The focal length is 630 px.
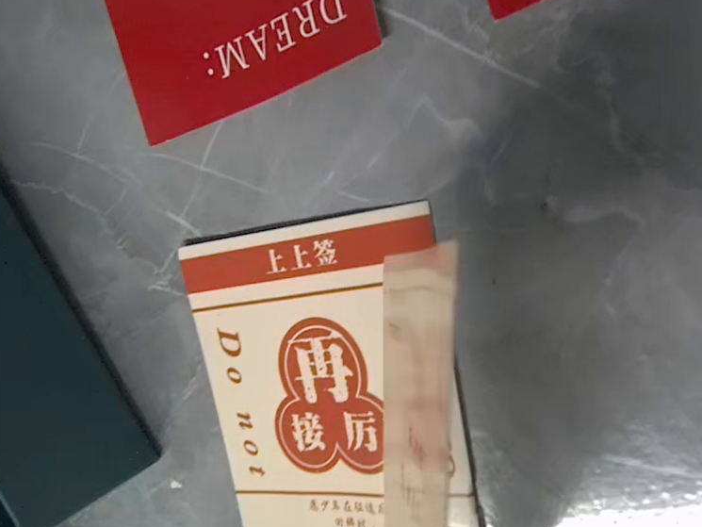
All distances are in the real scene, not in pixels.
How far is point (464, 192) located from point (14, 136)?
19.6 cm

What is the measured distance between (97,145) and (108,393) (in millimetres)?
91

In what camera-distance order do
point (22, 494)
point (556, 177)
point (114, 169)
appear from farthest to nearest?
point (114, 169) > point (22, 494) > point (556, 177)

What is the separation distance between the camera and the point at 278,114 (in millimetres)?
219

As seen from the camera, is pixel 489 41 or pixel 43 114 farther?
pixel 43 114

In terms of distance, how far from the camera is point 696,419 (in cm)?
16.6

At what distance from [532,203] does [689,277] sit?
0.047 meters

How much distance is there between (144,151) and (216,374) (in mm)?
82

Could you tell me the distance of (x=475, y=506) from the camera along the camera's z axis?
20.0 centimetres

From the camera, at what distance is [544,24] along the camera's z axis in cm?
17.5

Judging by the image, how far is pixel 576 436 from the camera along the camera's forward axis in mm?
183

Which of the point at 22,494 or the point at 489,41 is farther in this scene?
the point at 22,494

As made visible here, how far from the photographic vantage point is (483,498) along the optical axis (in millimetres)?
199

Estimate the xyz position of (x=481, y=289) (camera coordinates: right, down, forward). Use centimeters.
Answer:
(4.1, 0.8, 19.2)

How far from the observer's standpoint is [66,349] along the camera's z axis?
25.8 cm

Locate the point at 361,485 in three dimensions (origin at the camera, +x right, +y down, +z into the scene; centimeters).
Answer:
(0.5, 7.3, 22.0)

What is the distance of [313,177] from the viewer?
8.48 inches

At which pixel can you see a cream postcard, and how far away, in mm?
(290, 399), 230 mm
